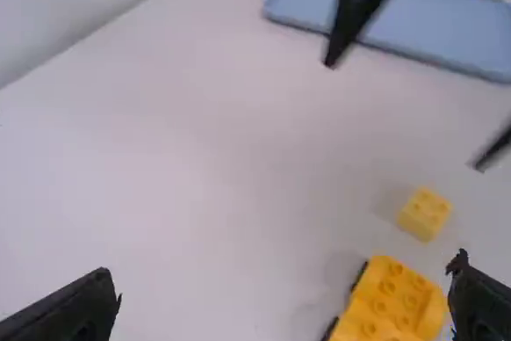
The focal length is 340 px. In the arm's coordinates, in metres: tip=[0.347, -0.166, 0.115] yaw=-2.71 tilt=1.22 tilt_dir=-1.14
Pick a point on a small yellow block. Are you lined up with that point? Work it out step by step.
Small yellow block: at (427, 212)
Going straight down, the gripper lands: below the image
Offset right in the image ≈ 0.119 m
Offset up in the image ≈ 0.120 m
Image right, in the arm's axes = (cos(yaw), sin(yaw)) = (cos(-2.71), sin(-2.71)) = (-0.908, -0.418)
Image up, in the arm's axes = (-sin(yaw), cos(yaw)) = (0.418, -0.908)
Move = offset right × image right + offset up × image up = 0.119 × (-0.908, -0.418) + 0.120 × (0.418, -0.908) = (-0.058, -0.159) m
Target = tip + move = (0.347, -0.166) + (-0.058, -0.159) = (0.289, -0.325) m
Length of the move = √((-0.058)² + (-0.159)²) = 0.169 m
Lined up (within 0.02 m)? 0.169 ≥ 0.02, so no
